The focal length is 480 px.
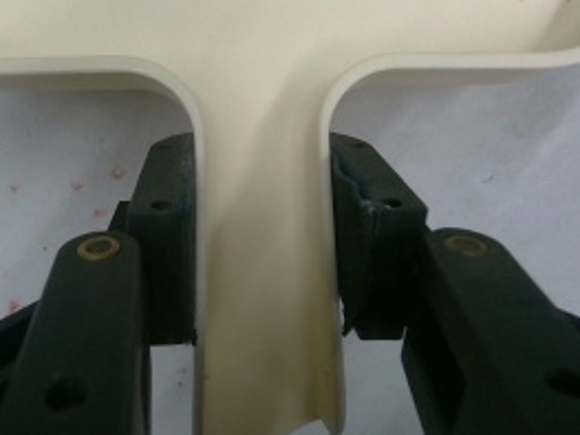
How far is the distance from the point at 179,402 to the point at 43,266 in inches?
2.27

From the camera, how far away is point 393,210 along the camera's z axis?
0.072 metres

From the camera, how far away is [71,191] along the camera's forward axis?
129 millimetres

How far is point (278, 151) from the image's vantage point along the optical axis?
0.337 ft

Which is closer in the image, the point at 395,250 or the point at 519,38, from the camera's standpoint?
the point at 395,250

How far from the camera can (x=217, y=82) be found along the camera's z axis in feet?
0.340

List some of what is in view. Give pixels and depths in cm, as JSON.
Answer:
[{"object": "handle", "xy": [265, 272], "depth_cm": 9.8}]

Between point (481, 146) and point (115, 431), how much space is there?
0.417ft

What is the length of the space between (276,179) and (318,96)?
21 mm

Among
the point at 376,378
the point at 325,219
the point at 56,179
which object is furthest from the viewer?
the point at 376,378

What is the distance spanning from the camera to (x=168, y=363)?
140 millimetres

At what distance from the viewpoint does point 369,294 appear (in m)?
0.075

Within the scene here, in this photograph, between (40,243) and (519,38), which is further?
(40,243)

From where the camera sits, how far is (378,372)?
14.9 centimetres

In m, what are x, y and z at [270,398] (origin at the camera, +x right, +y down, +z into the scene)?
(-0.004, 0.035, 0.095)

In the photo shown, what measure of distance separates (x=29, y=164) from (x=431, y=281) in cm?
11.2

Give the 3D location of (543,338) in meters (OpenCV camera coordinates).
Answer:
(0.027, 0.013, 0.056)

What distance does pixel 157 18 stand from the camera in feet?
0.328
